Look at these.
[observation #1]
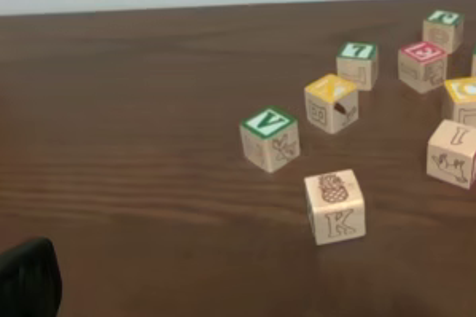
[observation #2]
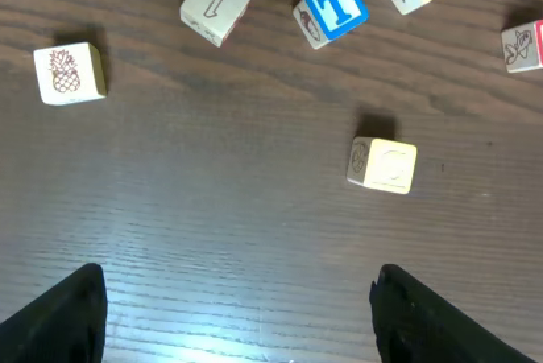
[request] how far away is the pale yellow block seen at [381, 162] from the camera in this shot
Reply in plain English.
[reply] 257mm.
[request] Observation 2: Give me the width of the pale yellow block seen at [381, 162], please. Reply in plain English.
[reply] Somewhere near 41mm.
